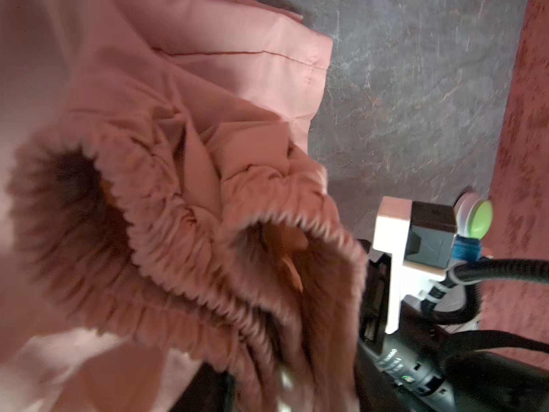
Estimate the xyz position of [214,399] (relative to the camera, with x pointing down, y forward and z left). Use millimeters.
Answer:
(49, 64, 16)

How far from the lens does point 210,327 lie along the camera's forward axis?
0.070m

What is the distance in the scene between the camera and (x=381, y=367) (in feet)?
0.224

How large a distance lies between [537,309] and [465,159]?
1.235 ft

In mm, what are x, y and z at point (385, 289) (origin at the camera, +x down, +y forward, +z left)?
(63, 180, -89)

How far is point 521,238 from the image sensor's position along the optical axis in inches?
18.70

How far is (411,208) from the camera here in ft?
0.476

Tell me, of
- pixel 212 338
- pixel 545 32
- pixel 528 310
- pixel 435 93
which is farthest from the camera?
pixel 528 310

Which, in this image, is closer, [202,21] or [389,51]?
[202,21]

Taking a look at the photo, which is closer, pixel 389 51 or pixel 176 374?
pixel 176 374

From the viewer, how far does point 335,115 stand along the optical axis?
0.250 meters

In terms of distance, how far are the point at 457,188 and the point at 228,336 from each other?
477 millimetres

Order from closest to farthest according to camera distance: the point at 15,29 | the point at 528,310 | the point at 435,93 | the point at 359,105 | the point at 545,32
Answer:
the point at 15,29
the point at 359,105
the point at 435,93
the point at 545,32
the point at 528,310

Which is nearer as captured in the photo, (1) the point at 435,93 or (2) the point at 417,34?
(2) the point at 417,34

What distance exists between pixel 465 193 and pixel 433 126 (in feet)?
0.544

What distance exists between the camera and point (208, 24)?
6.81 inches

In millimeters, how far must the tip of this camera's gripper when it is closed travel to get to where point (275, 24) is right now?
213

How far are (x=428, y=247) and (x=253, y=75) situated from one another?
17.4 centimetres

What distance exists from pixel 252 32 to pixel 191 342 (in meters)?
0.203

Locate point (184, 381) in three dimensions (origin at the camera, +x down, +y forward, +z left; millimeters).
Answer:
(47, 68, 25)

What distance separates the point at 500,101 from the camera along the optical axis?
0.400 m

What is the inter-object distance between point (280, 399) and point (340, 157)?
0.230 m

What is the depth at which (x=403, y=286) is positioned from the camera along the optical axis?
0.163 metres

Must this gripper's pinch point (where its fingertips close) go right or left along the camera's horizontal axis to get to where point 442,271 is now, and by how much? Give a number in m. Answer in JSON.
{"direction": "right", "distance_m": 0.104}

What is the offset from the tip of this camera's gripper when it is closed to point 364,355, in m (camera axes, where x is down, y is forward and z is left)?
(-0.002, -0.016, -0.026)

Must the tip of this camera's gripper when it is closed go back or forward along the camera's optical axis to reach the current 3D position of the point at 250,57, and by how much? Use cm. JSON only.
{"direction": "forward", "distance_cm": 9.3}

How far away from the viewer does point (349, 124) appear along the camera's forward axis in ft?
0.855
